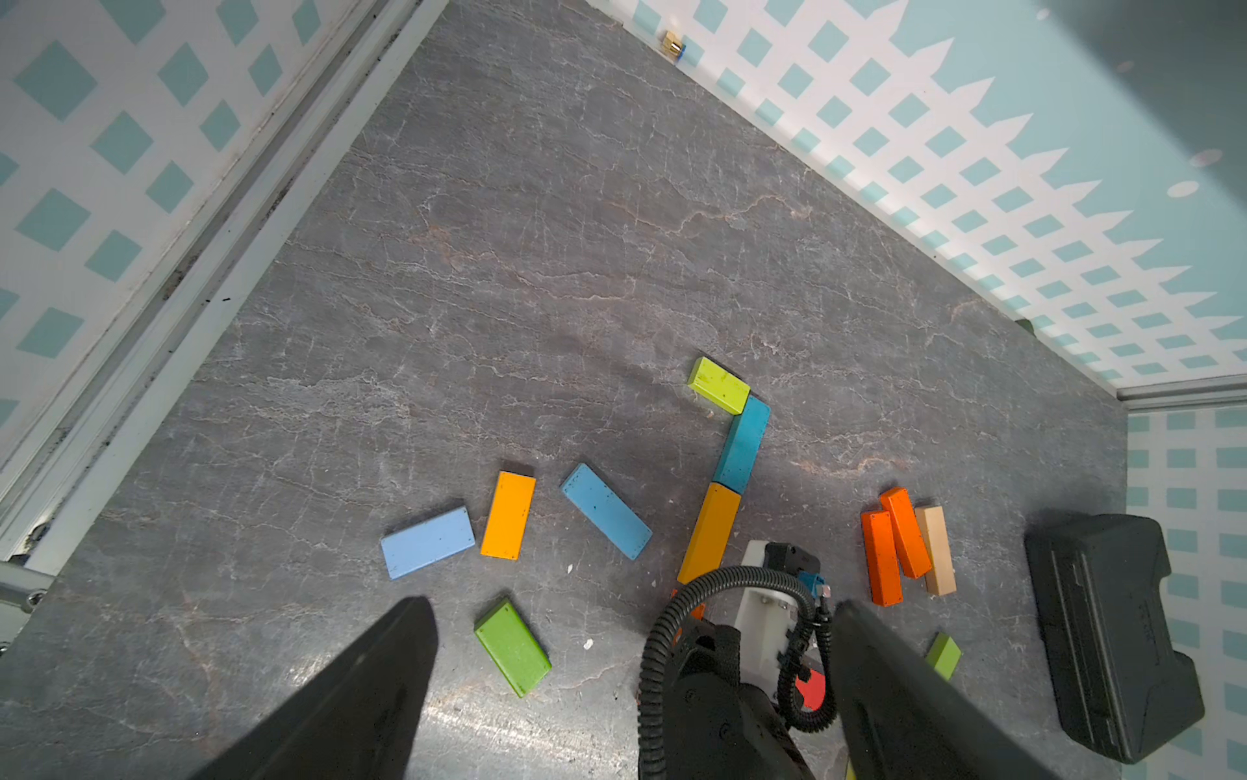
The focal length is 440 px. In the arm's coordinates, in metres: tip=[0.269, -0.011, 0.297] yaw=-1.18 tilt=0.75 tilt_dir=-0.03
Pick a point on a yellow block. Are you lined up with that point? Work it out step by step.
Yellow block: pixel (513, 494)
Spot straight below the gripper: (506, 518)
Error right in the picture ≈ 0.004 m
Error up in the picture ≈ 0.018 m
Picture right, in the arm's axes = (cos(yaw), sin(yaw)) = (cos(-1.18), sin(-1.18)) = (0.381, -0.925)
Picture up, in the arm's axes = (-sin(yaw), cos(yaw)) = (0.925, 0.381)
Move = error right · picture right + error up · picture up = 0.004 · (0.381, -0.925) + 0.018 · (0.925, 0.381) = (0.018, 0.003) m
Goal = tip + move = (0.269, -0.011) + (0.018, 0.003) = (0.287, -0.008) m
Length of the move = √(0.018² + 0.003²) = 0.018 m
Lined up (within 0.02 m)? 0.018 < 0.02, so yes
